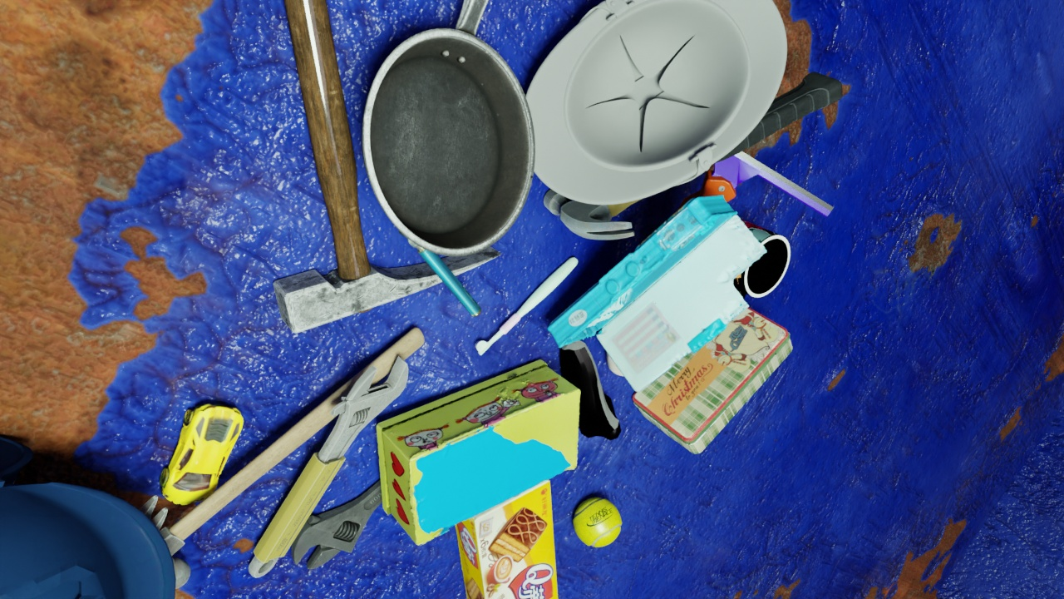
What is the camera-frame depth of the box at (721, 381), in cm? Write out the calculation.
Edge pixels: (764, 316), (662, 431)
Physical size parallel to the image plane ~ 20.6 cm
Size in the image = sqrt((764 - 662)**2 + (431 - 316)**2) = 154 px
Focal length ~ 760 px
Depth = focal length * physical size / size in the image = 760 * 20.6 / 154 = 101.7 cm
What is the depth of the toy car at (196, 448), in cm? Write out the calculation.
Edge pixels: (221, 405), (176, 504)
Physical size parallel to the image plane ~ 9.9 cm
Size in the image = sqrt((221 - 176)**2 + (504 - 405)**2) = 109 px
Depth = focal length * physical size / size in the image = 760 * 9.9 / 109 = 69.0 cm
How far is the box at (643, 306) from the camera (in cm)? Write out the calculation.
Edge pixels: (559, 346), (726, 201)
Physical size parallel to the image plane ~ 23.8 cm
Size in the image = sqrt((726 - 559)**2 + (346 - 201)**2) = 221 px
Depth = focal length * physical size / size in the image = 760 * 23.8 / 221 = 81.8 cm
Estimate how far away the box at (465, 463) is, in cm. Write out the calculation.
Edge pixels: (381, 491), (579, 411)
Physical size parallel to the image plane ~ 23.5 cm
Size in the image = sqrt((579 - 381)**2 + (491 - 411)**2) = 214 px
Depth = focal length * physical size / size in the image = 760 * 23.5 / 214 = 83.5 cm
